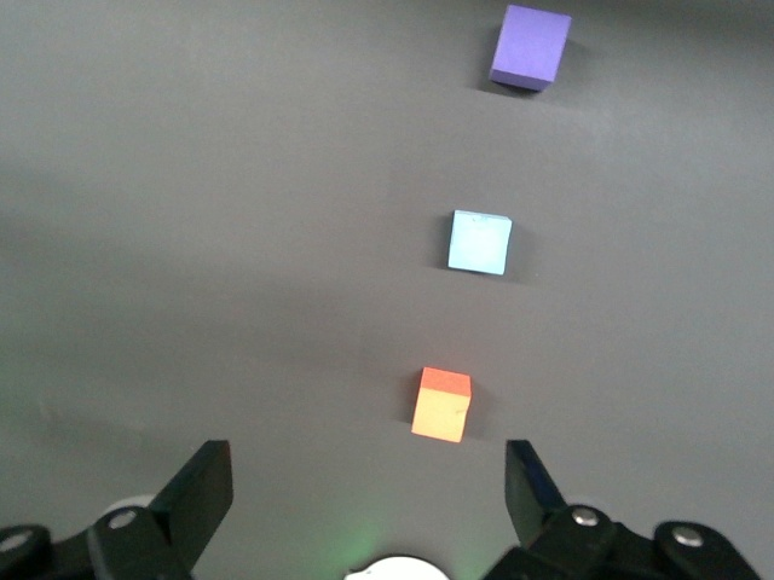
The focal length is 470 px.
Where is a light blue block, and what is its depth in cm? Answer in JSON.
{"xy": [479, 235], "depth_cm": 50.4}
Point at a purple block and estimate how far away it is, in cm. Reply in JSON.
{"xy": [533, 35], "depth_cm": 45.6}
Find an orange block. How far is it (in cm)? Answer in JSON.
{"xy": [444, 392], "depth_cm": 55.8}
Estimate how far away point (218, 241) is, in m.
0.610
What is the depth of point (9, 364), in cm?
69.9
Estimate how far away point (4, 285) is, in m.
0.668
